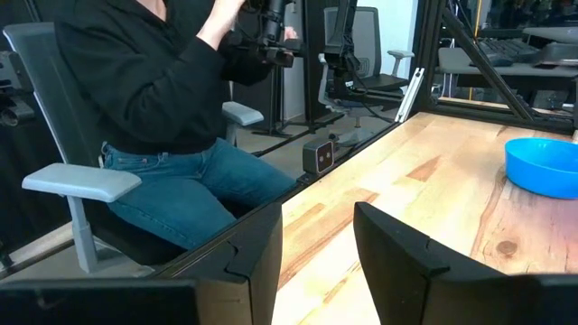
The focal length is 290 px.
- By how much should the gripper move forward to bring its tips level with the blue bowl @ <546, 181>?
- 0.257 m
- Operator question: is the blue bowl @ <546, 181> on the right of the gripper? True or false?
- True
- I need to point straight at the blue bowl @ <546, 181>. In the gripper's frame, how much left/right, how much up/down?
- Right 0.325 m, down 0.100 m
